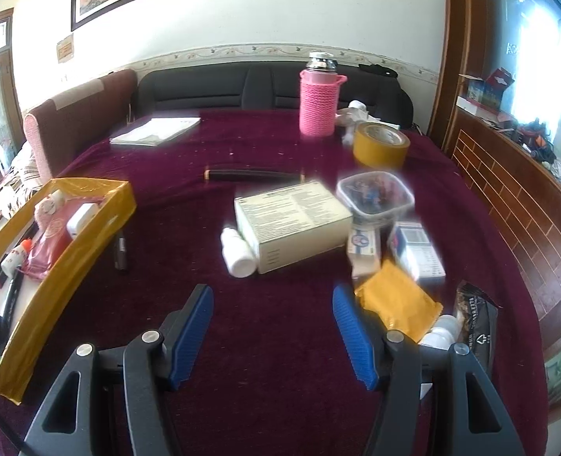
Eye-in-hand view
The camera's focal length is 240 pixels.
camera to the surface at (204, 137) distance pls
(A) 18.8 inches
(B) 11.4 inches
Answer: A
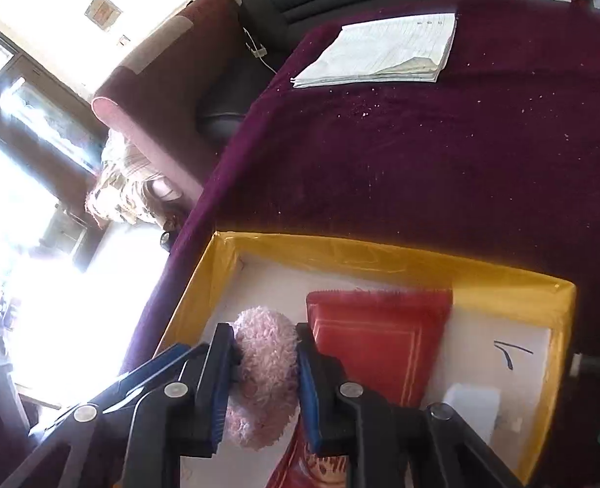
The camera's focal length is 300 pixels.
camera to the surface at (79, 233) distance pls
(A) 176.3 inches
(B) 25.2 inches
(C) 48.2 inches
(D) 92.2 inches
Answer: D
